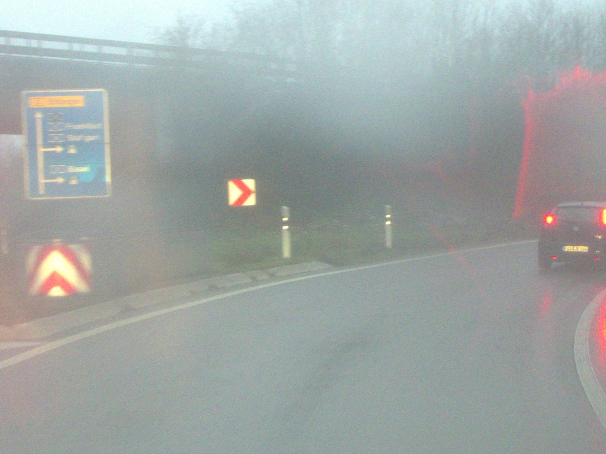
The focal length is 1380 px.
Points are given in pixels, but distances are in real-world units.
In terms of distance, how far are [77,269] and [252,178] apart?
844 centimetres

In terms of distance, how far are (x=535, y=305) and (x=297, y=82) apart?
6.47 m

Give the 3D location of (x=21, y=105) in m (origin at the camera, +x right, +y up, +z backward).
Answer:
(-8.33, 3.59, -40.95)

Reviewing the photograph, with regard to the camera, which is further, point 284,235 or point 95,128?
point 95,128

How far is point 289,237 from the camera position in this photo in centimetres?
2628

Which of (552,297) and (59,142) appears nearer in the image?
(552,297)

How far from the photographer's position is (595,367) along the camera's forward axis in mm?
13318

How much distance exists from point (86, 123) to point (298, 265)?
16.9m

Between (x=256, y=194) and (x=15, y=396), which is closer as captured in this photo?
(x=15, y=396)

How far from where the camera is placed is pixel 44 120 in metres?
41.1

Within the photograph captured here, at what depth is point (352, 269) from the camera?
26.6 metres

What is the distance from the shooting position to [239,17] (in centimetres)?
2597

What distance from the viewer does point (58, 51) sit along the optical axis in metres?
41.0

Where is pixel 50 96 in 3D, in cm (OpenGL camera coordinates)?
(-754, 386, -4117)

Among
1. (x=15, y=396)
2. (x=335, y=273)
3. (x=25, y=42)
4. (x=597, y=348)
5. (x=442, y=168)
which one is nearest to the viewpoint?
(x=597, y=348)

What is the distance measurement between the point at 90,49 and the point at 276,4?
16.4 metres

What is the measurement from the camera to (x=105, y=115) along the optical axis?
136 feet

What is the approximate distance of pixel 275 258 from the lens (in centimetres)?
2617

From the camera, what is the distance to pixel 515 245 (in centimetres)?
2733

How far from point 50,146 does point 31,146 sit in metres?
0.54

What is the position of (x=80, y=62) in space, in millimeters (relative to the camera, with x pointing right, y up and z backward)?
(-6633, 4887, -41160)

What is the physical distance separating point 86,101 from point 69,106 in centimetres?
50

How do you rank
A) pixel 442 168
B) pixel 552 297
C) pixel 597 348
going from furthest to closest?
pixel 442 168
pixel 552 297
pixel 597 348
